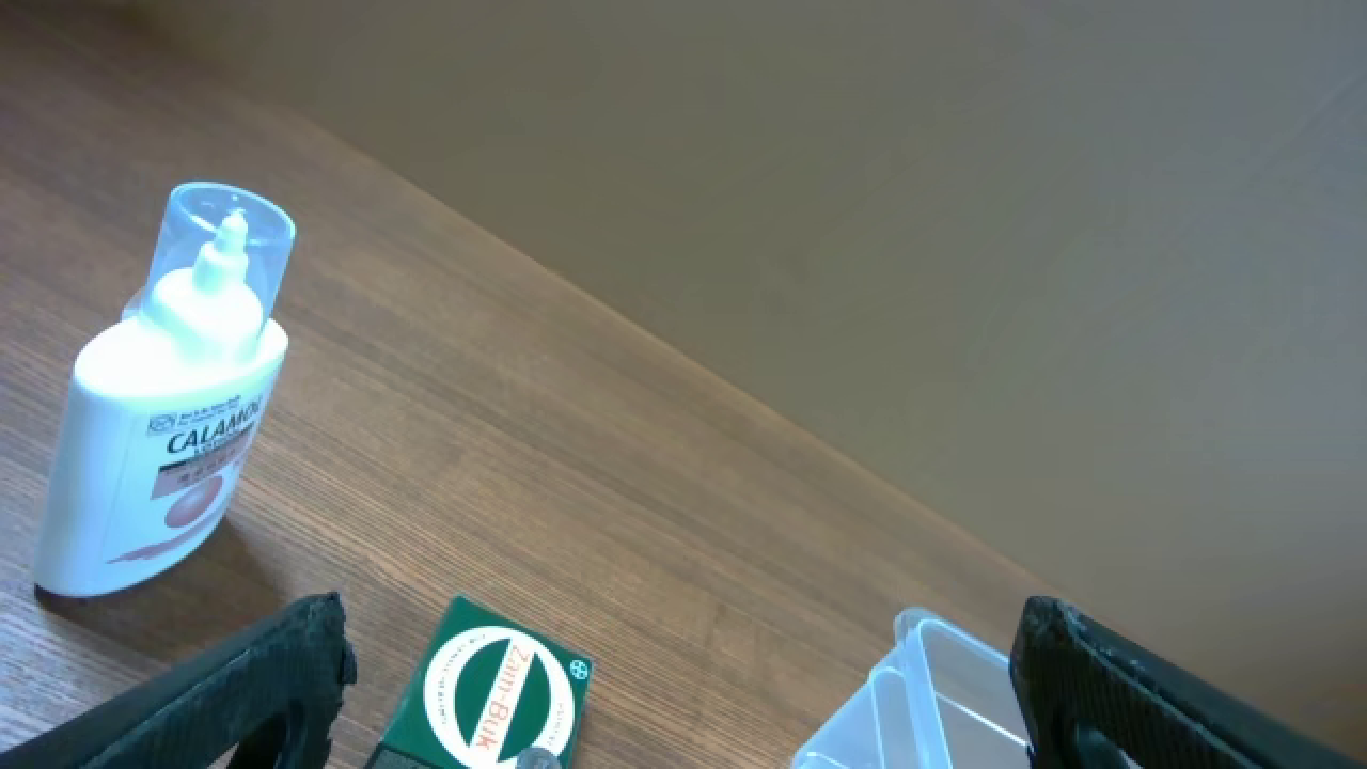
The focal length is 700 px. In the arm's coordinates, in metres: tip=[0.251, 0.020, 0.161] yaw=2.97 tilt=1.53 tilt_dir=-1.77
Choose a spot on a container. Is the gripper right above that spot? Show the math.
Container: at (932, 714)
Where the gripper would land: below the image
Gap right in the image ≈ 0.149 m
Gap up in the image ≈ 0.090 m
Image right, in the arm's axes = (cos(yaw), sin(yaw)) = (cos(2.97), sin(2.97)) = (-0.985, 0.171)
Image up, in the arm's axes = (-sin(yaw), cos(yaw)) = (-0.171, -0.985)
Move = gap right * image right + gap up * image up = 0.149 * (-0.985, 0.171) + 0.090 * (-0.171, -0.985) = (-0.162, -0.063) m
Target = tip + move = (0.251, 0.020) + (-0.162, -0.063) = (0.089, -0.043) m
Length of the move = sqrt((-0.162)^2 + (-0.063)^2) = 0.174 m
Lined up (within 0.02 m)? 0.174 >= 0.02, so no
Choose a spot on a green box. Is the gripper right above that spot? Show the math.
Green box: at (492, 703)
Where the gripper would land: below the image
Gap right in the image ≈ 0.014 m
Gap up in the image ≈ 0.087 m
Image right, in the arm's axes = (cos(yaw), sin(yaw)) = (cos(2.97), sin(2.97)) = (-0.985, 0.171)
Image up, in the arm's axes = (-sin(yaw), cos(yaw)) = (-0.171, -0.985)
Move = gap right * image right + gap up * image up = 0.014 * (-0.985, 0.171) + 0.087 * (-0.171, -0.985) = (-0.029, -0.083) m
Target = tip + move = (0.251, 0.020) + (-0.029, -0.083) = (0.222, -0.063) m
Length of the move = sqrt((-0.029)^2 + (-0.083)^2) = 0.088 m
Lined up (within 0.02 m)? 0.088 >= 0.02, so no
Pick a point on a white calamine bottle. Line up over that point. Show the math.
White calamine bottle: at (174, 377)
Where the gripper would land: below the image
Gap right in the image ≈ -0.111 m
Gap up in the image ≈ 0.095 m
Image right, in the arm's axes = (cos(yaw), sin(yaw)) = (cos(2.97), sin(2.97)) = (-0.985, 0.171)
Image up, in the arm's axes = (-sin(yaw), cos(yaw)) = (-0.171, -0.985)
Move = gap right * image right + gap up * image up = -0.111 * (-0.985, 0.171) + 0.095 * (-0.171, -0.985) = (0.093, -0.113) m
Target = tip + move = (0.251, 0.020) + (0.093, -0.113) = (0.344, -0.093) m
Length of the move = sqrt(0.093^2 + (-0.113)^2) = 0.146 m
Lined up before moving (within 0.02 m)? 0.146 >= 0.02, so no
